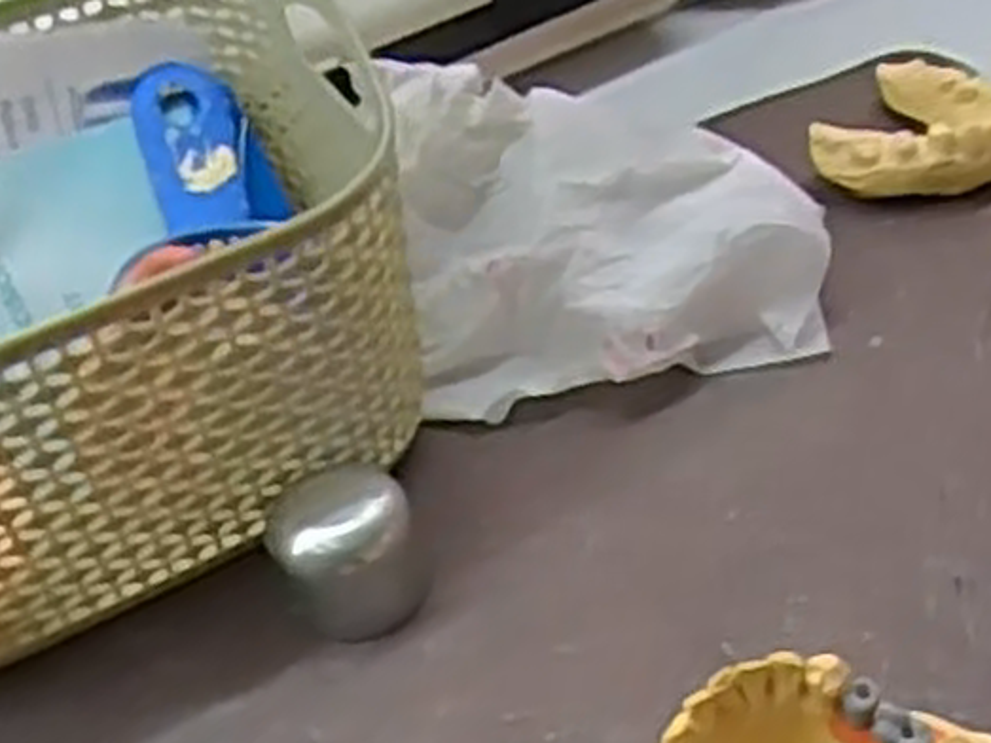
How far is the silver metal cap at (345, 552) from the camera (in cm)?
31.0
